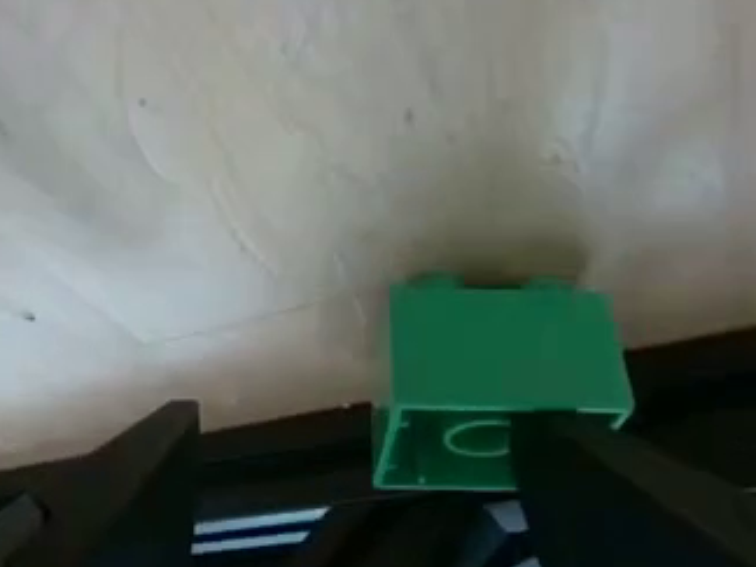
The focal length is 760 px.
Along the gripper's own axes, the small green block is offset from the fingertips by 0.7in right, 0.4in up and 0.2in back.
